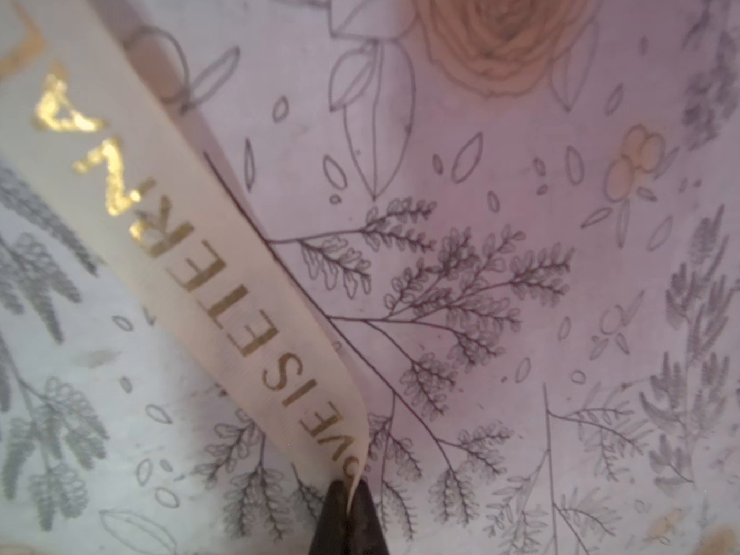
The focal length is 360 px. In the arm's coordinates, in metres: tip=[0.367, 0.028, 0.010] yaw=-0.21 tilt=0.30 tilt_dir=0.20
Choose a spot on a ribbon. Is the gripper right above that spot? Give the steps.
Ribbon: at (193, 266)
Spot straight below the gripper: (343, 491)
Error right in the picture ≈ -0.029 m
Error up in the picture ≈ 0.060 m
Picture right, in the arm's axes = (cos(yaw), sin(yaw)) = (cos(-0.21), sin(-0.21)) = (0.978, -0.208)
Picture up, in the arm's axes = (-sin(yaw), cos(yaw)) = (0.208, 0.978)
Move = error right * picture right + error up * picture up = -0.029 * (0.978, -0.208) + 0.060 * (0.208, 0.978) = (-0.016, 0.065) m
Goal = tip + move = (0.367, 0.028) + (-0.016, 0.065) = (0.351, 0.093) m
Distance to move = sqrt((-0.016)^2 + 0.065^2) = 0.067 m
Lined up (within 0.02 m)? 0.067 >= 0.02, so no
